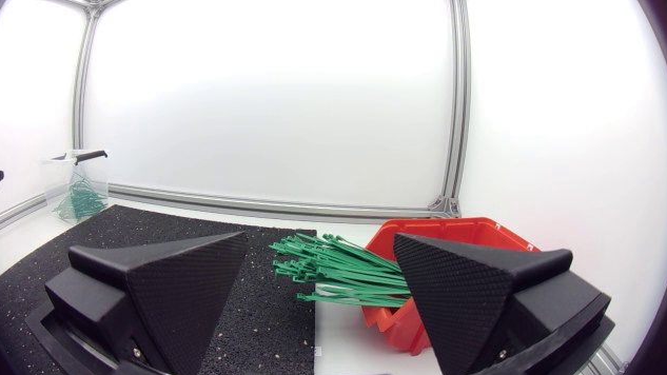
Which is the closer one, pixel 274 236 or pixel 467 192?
pixel 274 236

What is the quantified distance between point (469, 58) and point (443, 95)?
0.140 meters

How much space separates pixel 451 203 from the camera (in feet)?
2.000

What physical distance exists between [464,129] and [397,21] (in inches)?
13.56

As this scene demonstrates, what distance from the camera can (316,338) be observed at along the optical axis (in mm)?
246

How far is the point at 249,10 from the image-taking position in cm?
48.6

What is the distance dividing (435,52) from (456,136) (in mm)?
244

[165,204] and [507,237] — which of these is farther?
[165,204]

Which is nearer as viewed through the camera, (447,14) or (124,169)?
(447,14)

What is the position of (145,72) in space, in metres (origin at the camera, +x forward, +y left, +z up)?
(0.504, 0.575, 0.350)

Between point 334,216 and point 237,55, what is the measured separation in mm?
499

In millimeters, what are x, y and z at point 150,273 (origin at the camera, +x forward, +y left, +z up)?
(42, 43, -21)

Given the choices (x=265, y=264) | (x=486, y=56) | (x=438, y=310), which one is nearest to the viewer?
(x=438, y=310)

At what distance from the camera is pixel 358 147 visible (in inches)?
24.11

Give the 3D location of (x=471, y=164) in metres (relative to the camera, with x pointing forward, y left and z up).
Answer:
(0.557, -0.365, 0.056)

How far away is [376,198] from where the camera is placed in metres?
0.652

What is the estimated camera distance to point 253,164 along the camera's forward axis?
0.609 m

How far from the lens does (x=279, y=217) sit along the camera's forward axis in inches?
23.70

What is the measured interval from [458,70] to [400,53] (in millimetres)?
169

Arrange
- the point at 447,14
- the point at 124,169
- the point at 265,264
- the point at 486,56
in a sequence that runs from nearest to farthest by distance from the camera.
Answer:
1. the point at 265,264
2. the point at 486,56
3. the point at 447,14
4. the point at 124,169

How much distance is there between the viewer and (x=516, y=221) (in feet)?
1.253

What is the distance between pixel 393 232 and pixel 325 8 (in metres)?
0.569

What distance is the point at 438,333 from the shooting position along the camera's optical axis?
0.066 m
